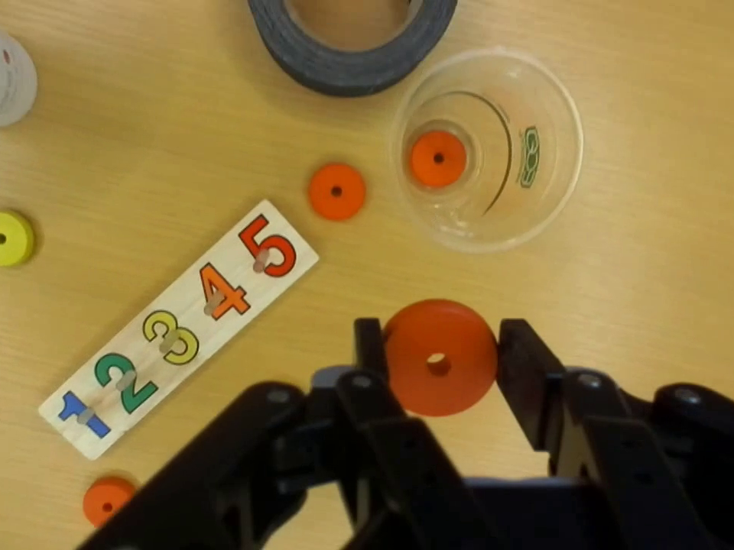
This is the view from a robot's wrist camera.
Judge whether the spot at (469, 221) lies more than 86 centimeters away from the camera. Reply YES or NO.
NO.

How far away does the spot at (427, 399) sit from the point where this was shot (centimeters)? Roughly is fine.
17

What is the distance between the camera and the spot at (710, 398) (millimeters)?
120

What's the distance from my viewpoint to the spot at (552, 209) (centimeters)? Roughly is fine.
39

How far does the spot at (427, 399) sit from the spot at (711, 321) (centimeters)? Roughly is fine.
33

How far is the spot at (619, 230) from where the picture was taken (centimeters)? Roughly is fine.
40

